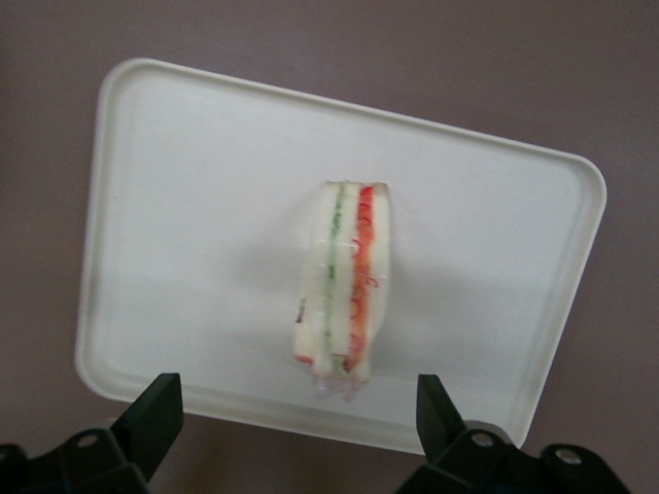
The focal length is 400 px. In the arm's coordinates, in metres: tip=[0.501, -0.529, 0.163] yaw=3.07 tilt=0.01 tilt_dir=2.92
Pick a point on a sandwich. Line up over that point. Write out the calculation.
Sandwich: pixel (344, 283)
Where the gripper would land: (311, 308)
Error right in the picture ≈ 0.021 m
Error up in the picture ≈ 0.017 m
Picture right, in the arm's axes = (cos(yaw), sin(yaw)) = (cos(3.07), sin(3.07)) = (-0.997, 0.072)
Picture up, in the arm's axes = (-sin(yaw), cos(yaw)) = (-0.072, -0.997)
Move = error right × picture right + error up × picture up = 0.021 × (-0.997, 0.072) + 0.017 × (-0.072, -0.997) = (-0.022, -0.015) m
New position = tip + move = (0.501, -0.529) + (-0.022, -0.015) = (0.479, -0.544) m
Distance to move = √((-0.022)² + (-0.015)²) = 0.027 m
Already lined up (within 0.02 m)? 0.027 ≥ 0.02, so no
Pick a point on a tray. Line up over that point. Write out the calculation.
Tray: pixel (185, 205)
Where the gripper would land: (311, 308)
Error right in the picture ≈ -0.098 m
Error up in the picture ≈ 0.064 m
Picture right, in the arm's axes = (cos(yaw), sin(yaw)) = (cos(3.07), sin(3.07)) = (-0.997, 0.072)
Picture up, in the arm's axes = (-sin(yaw), cos(yaw)) = (-0.072, -0.997)
Move = error right × picture right + error up × picture up = -0.098 × (-0.997, 0.072) + 0.064 × (-0.072, -0.997) = (0.093, -0.071) m
New position = tip + move = (0.501, -0.529) + (0.093, -0.071) = (0.594, -0.600) m
Distance to move = √(0.093² + (-0.071)²) = 0.117 m
Already lined up (within 0.02 m)? 0.117 ≥ 0.02, so no
